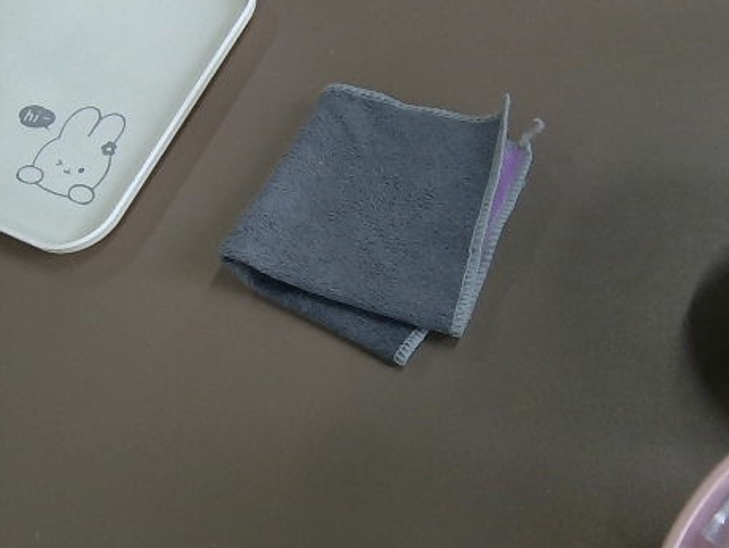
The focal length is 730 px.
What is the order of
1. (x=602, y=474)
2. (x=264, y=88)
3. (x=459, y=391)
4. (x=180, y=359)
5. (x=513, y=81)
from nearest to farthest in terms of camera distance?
1. (x=602, y=474)
2. (x=459, y=391)
3. (x=180, y=359)
4. (x=513, y=81)
5. (x=264, y=88)

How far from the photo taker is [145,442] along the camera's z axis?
1.138 ft

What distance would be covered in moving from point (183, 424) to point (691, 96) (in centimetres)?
30.2

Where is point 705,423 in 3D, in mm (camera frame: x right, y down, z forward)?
(142, 62, 315)

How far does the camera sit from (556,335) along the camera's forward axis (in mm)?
341

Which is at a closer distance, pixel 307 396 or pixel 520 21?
pixel 307 396

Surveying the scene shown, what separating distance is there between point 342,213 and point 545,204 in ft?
0.330

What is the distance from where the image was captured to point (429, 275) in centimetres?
35.3

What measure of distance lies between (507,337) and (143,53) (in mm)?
292

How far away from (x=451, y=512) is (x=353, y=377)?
0.075 m

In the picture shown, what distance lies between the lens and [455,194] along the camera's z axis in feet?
1.217

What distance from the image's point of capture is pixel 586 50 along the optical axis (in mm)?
410

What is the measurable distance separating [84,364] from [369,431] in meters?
0.154

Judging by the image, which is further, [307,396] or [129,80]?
[129,80]

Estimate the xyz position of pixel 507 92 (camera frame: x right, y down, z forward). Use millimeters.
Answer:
(76, -97, 406)

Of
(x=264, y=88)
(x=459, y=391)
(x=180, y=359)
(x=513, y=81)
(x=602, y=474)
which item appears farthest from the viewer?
(x=264, y=88)

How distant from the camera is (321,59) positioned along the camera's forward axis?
17.23 inches

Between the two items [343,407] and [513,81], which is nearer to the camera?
[343,407]

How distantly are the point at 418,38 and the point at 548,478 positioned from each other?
256 mm

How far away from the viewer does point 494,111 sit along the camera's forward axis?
1.314 ft

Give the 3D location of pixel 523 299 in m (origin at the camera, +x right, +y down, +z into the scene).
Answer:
(0.074, 0.012, 0.352)

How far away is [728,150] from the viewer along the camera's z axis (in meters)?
0.370

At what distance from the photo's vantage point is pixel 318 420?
1.113ft
